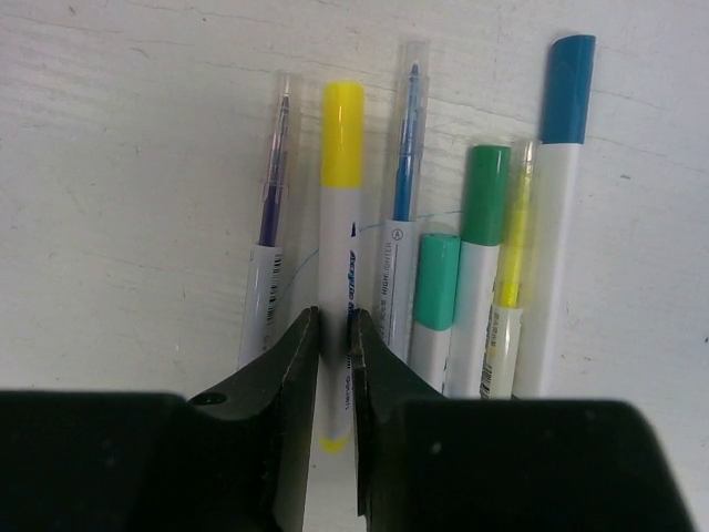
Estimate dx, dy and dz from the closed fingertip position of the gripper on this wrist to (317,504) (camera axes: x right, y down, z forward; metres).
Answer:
(-0.008, 0.073, 0.016)

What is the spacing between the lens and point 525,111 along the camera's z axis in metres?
0.134

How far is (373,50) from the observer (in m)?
0.129

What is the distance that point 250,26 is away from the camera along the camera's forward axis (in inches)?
5.01

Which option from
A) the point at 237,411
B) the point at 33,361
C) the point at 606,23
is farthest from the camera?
the point at 33,361

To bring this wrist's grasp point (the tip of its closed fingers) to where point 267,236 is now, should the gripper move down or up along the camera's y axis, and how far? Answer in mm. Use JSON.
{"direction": "up", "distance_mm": 28}

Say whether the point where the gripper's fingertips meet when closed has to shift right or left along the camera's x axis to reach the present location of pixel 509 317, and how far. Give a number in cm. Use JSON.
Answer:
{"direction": "right", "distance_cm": 5.8}

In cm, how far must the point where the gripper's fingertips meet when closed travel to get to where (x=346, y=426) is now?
3.8

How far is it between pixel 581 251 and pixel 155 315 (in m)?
0.146

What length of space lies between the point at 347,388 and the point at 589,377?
88 millimetres

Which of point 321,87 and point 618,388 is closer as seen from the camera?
point 321,87

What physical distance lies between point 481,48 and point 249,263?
3.85 inches

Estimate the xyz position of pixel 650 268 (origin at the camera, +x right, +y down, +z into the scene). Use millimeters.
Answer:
(101, -1, 146)

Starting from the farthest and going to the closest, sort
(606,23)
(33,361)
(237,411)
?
(33,361) → (606,23) → (237,411)

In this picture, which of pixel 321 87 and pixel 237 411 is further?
pixel 321 87

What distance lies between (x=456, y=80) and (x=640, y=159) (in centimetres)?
6.5

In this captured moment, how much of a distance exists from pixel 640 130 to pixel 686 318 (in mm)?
68

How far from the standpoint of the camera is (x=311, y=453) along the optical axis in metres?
0.161

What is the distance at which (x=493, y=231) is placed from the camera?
13.6cm

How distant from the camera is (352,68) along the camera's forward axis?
0.130 meters

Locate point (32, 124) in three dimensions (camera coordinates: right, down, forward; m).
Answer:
(-0.100, -0.046, 0.133)

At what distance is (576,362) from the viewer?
15.4cm

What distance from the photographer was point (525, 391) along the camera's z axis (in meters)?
0.153

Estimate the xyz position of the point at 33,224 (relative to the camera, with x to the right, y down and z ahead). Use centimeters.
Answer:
(-10.4, -1.6, 14.0)

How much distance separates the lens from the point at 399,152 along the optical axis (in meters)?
0.136

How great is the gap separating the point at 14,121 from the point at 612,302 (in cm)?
20.3

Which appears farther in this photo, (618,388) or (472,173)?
(618,388)
